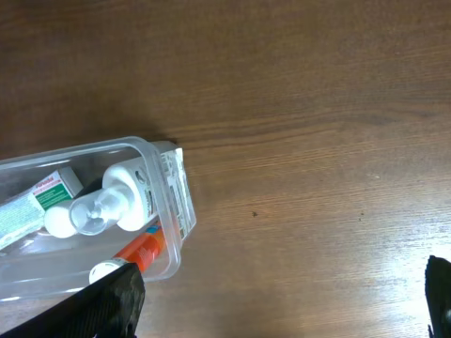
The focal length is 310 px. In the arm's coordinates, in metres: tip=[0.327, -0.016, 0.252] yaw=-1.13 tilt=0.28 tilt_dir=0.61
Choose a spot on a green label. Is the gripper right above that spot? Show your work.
Green label: at (54, 192)
Where the gripper would land: (283, 164)
Gap right in the image: about -0.252 m
Gap up in the image: about -0.029 m
Image right, in the arm's axes = (cos(yaw), sin(yaw)) = (cos(-1.13), sin(-1.13)) = (0.427, -0.904)
Image up, in the arm's axes = (-sin(yaw), cos(yaw)) = (0.904, 0.427)
Move = gap right * image right + gap up * image up = -0.252 * (0.427, -0.904) + (-0.029) * (0.904, 0.427) = (-0.134, 0.215) m
Goal = tip + move = (0.327, -0.016) + (-0.134, 0.215) = (0.193, 0.199) m
Distance to move = sqrt((-0.134)^2 + 0.215^2) = 0.253 m
Lined up (within 0.02 m)? 0.253 >= 0.02, so no
